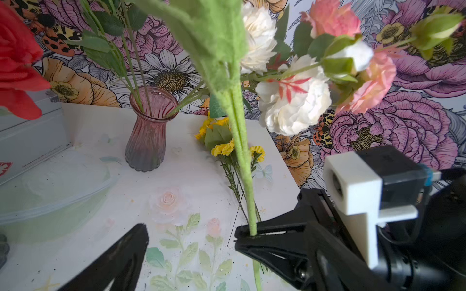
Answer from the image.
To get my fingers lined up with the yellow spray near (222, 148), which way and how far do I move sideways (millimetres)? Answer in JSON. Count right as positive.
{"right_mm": -17}
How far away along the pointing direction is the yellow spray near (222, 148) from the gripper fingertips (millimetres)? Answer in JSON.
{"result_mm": 411}
